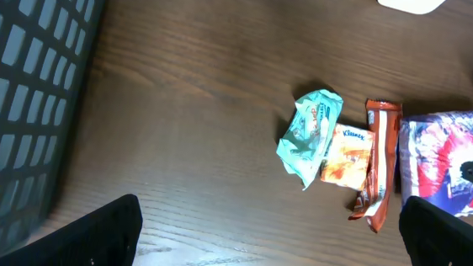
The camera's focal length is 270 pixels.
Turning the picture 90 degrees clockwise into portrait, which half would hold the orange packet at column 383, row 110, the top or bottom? Bottom
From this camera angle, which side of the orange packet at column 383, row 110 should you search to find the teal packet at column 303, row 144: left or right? Left
